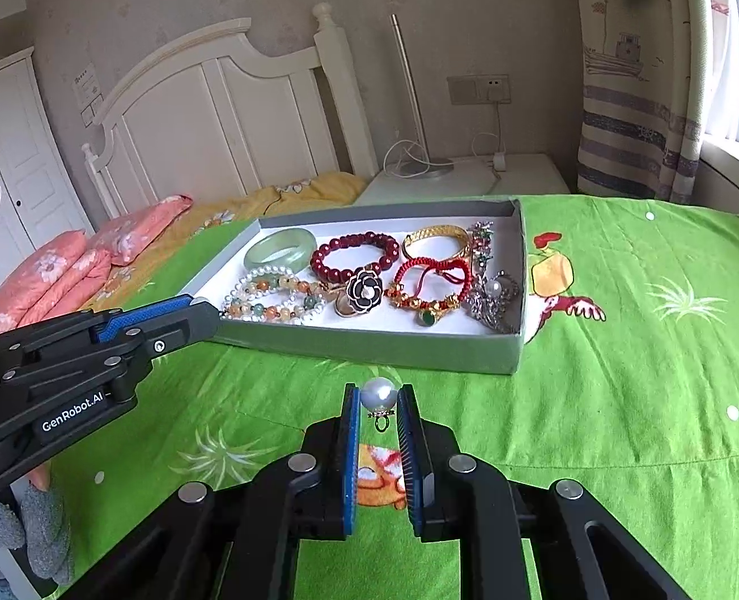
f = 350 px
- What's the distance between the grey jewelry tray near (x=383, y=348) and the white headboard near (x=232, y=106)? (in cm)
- Approx. 118.6 cm.
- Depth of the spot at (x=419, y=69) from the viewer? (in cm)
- Approx. 84.6 cm.
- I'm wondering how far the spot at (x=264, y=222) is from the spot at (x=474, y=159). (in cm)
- Approx. 75.7 cm.
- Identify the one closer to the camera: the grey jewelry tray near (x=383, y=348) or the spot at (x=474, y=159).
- The grey jewelry tray near (x=383, y=348).
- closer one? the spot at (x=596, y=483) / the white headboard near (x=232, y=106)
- The spot at (x=596, y=483).
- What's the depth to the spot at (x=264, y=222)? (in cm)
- Approx. 39.8 cm.
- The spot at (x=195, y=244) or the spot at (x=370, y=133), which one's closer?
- The spot at (x=195, y=244).
